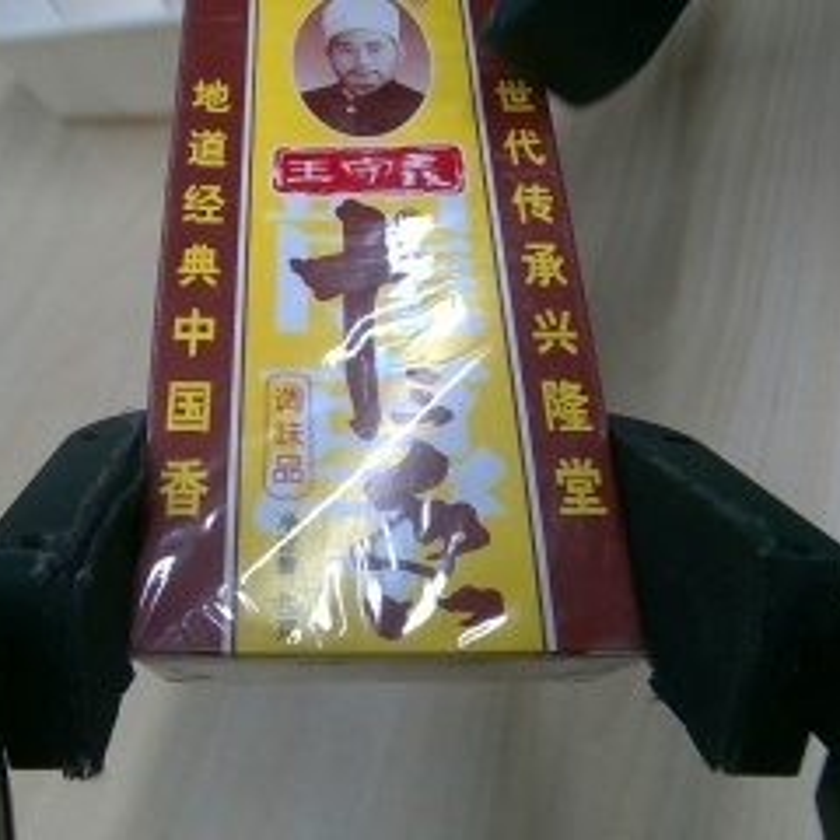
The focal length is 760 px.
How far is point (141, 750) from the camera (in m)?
0.18
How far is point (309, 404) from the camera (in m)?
0.09
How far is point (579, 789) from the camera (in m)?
0.14
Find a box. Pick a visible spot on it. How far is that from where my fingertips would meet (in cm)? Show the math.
Where the fingertips would meet: pixel (373, 470), depth ≈ 11.4 cm
Box: pixel (386, 540), depth ≈ 7.9 cm
Forward = object depth − fingertip depth = 7.9 − 11.4 = -3.5 cm
Right of the fingertips ≈ -0.1 cm
Down from the fingertips ≈ 0.5 cm
Straight-line distance = √(forward² + right² + down²) = √((-3.5)² + (-0.1)² + 0.5²) = 3.5 cm
